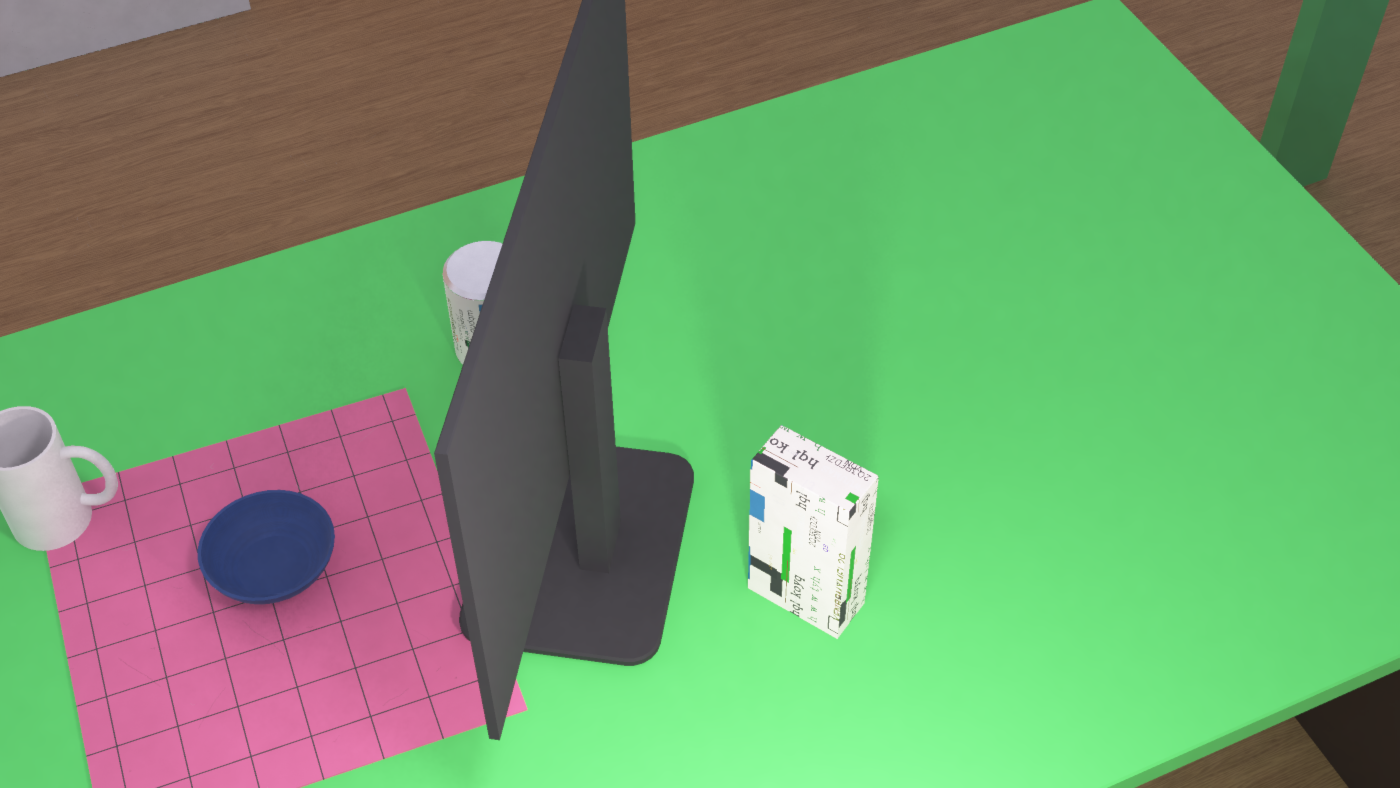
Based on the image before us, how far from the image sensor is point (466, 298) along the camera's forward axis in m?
1.60

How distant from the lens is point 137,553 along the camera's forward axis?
5.086 feet

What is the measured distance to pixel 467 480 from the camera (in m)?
1.08

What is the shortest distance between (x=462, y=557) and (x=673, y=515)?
47.1cm

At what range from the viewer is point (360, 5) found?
342.8cm

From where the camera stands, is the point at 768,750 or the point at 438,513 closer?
the point at 768,750

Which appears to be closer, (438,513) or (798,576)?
(798,576)

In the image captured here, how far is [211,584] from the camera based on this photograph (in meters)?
1.49

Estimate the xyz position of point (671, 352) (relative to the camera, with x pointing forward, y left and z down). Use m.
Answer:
(1.699, 0.027, -0.039)

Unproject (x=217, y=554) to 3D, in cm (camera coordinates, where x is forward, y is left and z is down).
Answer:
(152.9, 41.0, 13.6)

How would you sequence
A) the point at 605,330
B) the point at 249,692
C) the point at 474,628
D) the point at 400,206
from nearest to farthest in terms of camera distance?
the point at 474,628
the point at 605,330
the point at 249,692
the point at 400,206

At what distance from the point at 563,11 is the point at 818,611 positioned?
2162 mm

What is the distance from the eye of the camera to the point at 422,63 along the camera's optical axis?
3316 millimetres

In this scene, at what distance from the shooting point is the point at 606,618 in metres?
1.49

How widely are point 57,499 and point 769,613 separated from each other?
60.7 cm

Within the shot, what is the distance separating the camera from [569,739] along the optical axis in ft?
4.70

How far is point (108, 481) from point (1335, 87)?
2.14 meters
